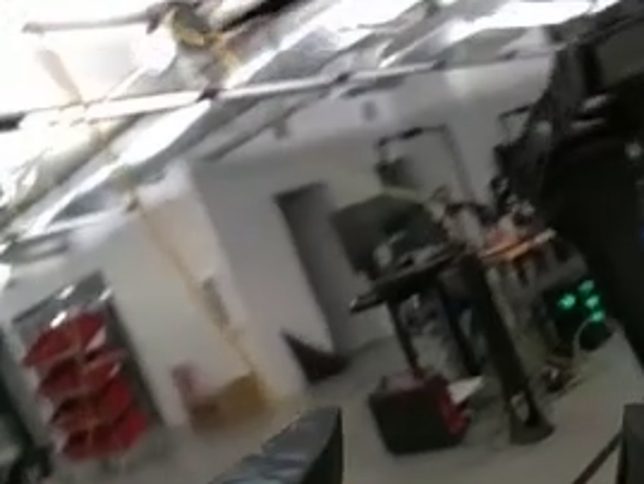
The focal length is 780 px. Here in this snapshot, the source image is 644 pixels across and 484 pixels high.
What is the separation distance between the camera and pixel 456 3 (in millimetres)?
4861

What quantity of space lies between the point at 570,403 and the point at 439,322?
1.016m

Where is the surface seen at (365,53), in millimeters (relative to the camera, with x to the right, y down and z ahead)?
(303, -1236, 5235)

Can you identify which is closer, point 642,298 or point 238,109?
point 642,298

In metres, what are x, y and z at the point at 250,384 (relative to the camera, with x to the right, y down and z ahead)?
(-0.482, 0.992, 5.430)

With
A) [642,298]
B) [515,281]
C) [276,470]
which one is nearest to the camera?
[276,470]

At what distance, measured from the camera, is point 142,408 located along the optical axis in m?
5.364

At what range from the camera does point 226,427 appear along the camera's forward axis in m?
5.393

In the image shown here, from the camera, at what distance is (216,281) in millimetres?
5493

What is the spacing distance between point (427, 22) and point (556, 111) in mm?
4773

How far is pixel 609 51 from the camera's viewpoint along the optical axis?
0.490 m

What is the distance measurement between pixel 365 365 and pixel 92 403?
73.10 inches

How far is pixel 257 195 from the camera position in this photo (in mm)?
5531

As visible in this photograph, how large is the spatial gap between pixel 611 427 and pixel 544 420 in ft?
1.302

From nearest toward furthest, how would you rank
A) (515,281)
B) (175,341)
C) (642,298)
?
1. (642,298)
2. (515,281)
3. (175,341)

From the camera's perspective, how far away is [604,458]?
3193mm

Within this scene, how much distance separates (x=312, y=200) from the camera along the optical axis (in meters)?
5.464

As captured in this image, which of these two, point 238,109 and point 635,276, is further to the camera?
point 238,109

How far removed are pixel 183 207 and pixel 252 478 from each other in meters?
5.519

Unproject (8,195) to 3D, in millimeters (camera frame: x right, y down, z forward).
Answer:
(-1869, -270, 4974)

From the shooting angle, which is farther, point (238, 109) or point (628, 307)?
point (238, 109)

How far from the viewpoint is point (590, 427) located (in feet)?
11.888

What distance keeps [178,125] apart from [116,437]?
7.034 ft
